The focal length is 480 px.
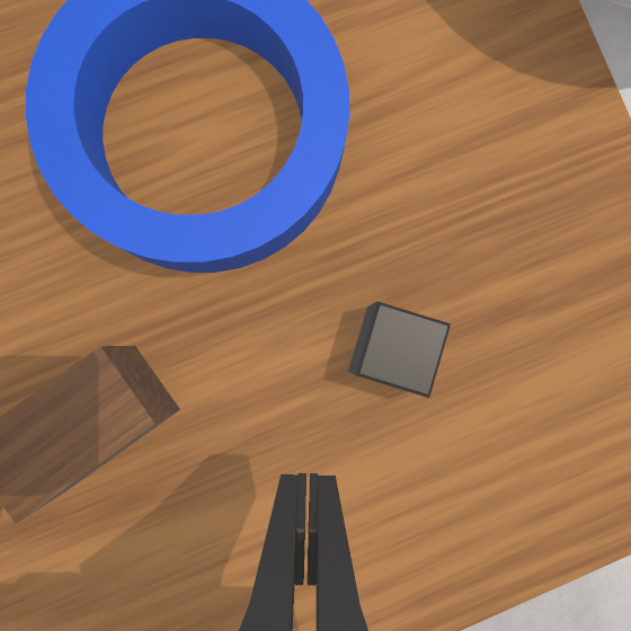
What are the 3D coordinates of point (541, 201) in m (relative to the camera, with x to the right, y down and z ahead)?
(0.088, -0.045, 0.189)

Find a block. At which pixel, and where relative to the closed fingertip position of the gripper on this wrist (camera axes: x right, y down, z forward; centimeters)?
(77, 426), offset (-7.0, -1.2, 2.7)

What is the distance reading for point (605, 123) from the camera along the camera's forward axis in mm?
191

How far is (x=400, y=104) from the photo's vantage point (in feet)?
0.62

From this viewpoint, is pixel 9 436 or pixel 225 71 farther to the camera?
pixel 225 71

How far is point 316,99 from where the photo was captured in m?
0.16

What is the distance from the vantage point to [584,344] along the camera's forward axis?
0.19 meters

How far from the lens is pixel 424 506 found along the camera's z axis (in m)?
0.18

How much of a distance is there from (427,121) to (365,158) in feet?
0.09

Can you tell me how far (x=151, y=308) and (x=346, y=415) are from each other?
0.273 ft

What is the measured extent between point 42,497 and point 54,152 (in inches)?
4.29

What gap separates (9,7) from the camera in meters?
0.18

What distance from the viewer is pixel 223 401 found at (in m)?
0.18

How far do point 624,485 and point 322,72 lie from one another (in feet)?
0.61

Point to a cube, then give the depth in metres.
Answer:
(399, 348), 0.158 metres

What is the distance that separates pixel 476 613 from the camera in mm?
179

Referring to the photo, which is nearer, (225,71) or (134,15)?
(134,15)

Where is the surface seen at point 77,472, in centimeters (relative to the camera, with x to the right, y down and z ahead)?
(-7.2, 4.7, 14.6)
